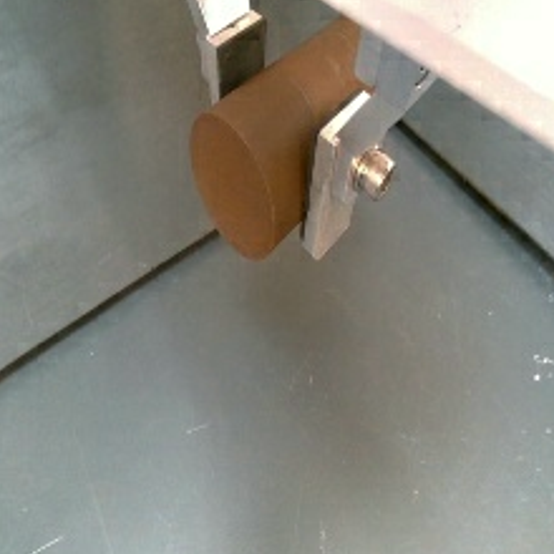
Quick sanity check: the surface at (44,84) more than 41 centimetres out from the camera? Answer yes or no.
no
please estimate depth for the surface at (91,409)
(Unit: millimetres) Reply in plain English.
The camera is separated from the surface at (91,409) by 188 millimetres.
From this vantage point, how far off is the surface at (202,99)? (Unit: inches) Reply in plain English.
Looking through the camera, the surface at (202,99) is about 8.7 inches away.
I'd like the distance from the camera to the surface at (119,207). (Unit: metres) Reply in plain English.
The range from the camera to the surface at (119,207) is 0.205 metres.
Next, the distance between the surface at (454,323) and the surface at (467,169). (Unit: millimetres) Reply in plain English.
Going straight from the surface at (454,323) to the surface at (467,169) covers 83 millimetres.
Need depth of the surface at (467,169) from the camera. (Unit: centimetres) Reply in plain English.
Measured from the camera, the surface at (467,169) is 25.6 centimetres away.
